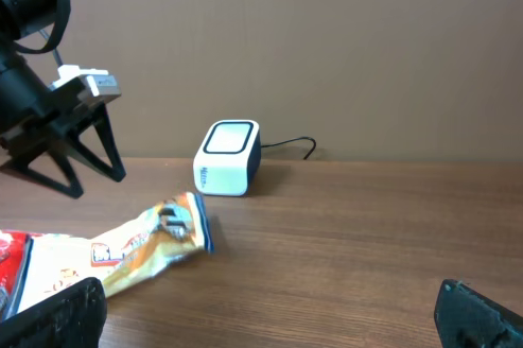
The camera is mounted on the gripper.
the packet @ [133, 250] left/right of gripper = left
measured depth of the packet @ [133, 250] = 36.2 centimeters
